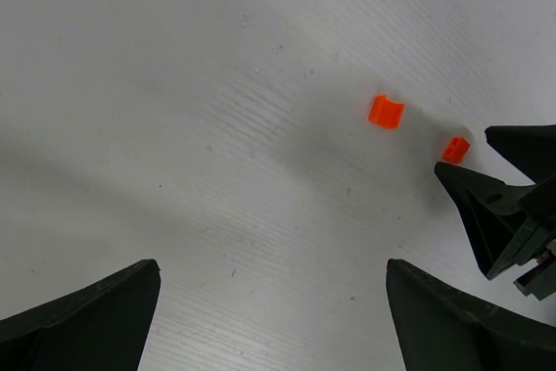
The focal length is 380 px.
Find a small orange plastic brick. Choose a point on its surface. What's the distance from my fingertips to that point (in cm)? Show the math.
Where the fingertips would meet: pixel (269, 268), depth ≈ 14.9 cm
Small orange plastic brick: pixel (387, 113), depth ≈ 23.4 cm
Forward = object depth − fingertip depth = 23.4 − 14.9 = 8.5 cm
Right of the fingertips ≈ 6.9 cm
Down from the fingertips ≈ -8.6 cm
Distance = √(forward² + right² + down²) = √(8.5² + 6.9² + (-8.6)²) = 13.9 cm
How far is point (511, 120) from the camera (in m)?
0.272
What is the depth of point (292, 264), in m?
0.239
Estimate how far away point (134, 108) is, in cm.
19.3
